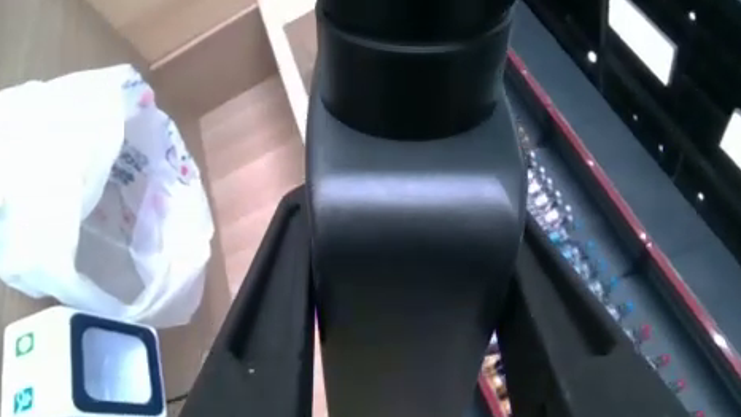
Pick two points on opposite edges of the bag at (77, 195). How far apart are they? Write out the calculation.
Actual size ≈ 21.8 cm
Edges: (56, 78), (100, 314)
Size in the image = √((100 - 56)² + (314 - 78)²) = 240 px
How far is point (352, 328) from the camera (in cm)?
9.8
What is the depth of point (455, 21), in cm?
6.9
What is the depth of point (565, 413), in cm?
7.4
